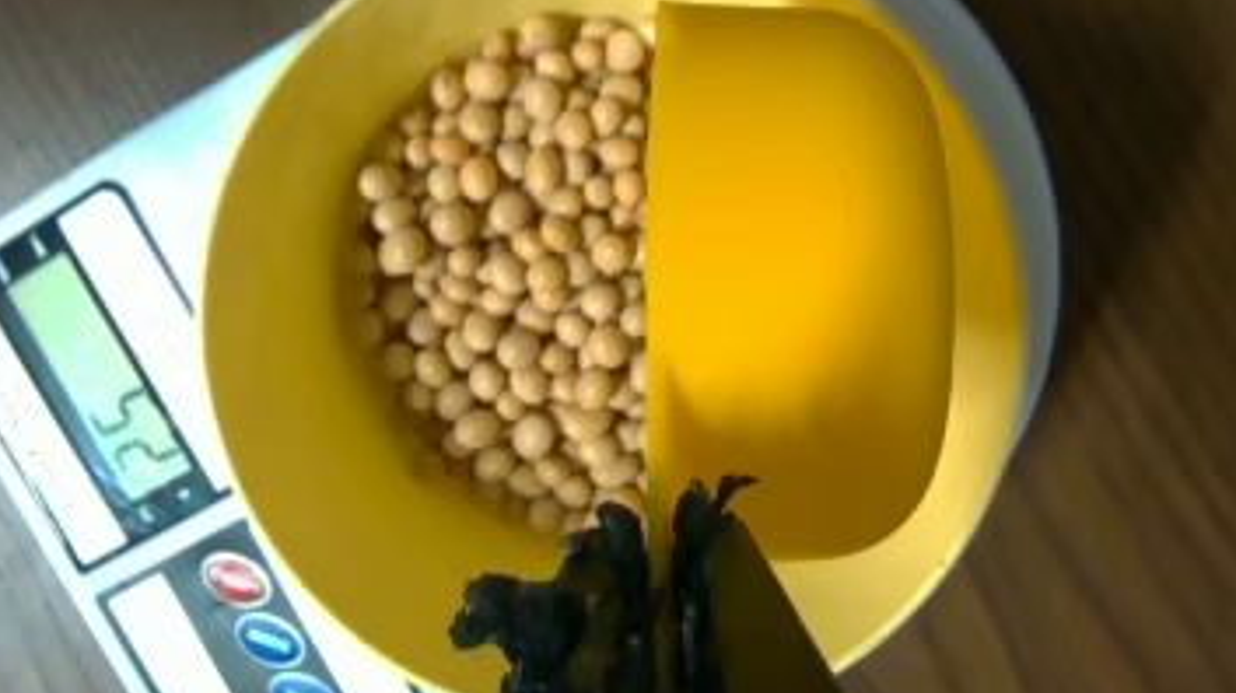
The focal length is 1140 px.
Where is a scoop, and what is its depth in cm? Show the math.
Position in the image: (796, 169)
Edges: (801, 12), (801, 558)
Span in pixels = 558 − 12 = 546 px
Actual span ≈ 6.0 cm
Distance from the camera = focal length × actual span ÷ span in pixels = 1140 × 6.0 ÷ 546 = 12.5 cm
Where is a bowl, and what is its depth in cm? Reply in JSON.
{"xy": [383, 540], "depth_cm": 18.3}
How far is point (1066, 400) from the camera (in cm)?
24.2
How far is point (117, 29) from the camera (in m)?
0.246
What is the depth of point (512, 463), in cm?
20.1
